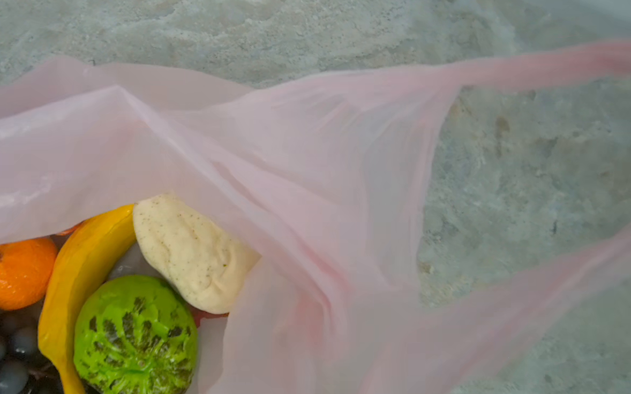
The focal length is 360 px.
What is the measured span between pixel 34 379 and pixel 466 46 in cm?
38.4

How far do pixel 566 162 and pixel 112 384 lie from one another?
35.8 centimetres

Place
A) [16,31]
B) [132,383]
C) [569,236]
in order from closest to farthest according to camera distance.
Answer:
1. [132,383]
2. [16,31]
3. [569,236]

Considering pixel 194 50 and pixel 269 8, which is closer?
pixel 194 50

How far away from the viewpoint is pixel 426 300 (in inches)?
11.36

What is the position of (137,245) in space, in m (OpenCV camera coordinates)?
(-0.118, 0.030, 0.220)

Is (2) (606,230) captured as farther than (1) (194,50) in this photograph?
Yes

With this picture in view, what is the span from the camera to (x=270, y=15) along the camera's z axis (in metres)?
0.29

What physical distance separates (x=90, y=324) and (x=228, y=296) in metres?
0.07

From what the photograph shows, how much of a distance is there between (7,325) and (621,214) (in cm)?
44.2

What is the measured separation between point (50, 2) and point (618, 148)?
1.480 ft

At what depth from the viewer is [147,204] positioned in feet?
0.58

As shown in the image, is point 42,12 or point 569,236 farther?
point 569,236

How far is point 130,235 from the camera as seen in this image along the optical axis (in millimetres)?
206

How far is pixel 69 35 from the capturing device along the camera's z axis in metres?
0.24

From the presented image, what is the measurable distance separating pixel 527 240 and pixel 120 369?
30.0 cm

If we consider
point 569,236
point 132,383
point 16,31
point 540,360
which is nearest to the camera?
point 132,383

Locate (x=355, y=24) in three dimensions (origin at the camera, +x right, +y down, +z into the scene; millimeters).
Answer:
(27, -127, 312)

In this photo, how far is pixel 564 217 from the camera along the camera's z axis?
337 millimetres

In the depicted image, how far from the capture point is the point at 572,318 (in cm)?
32.4

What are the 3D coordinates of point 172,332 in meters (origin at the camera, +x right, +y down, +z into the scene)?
(-0.072, 0.065, 0.170)

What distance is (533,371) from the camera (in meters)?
0.31

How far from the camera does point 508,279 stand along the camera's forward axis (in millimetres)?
313
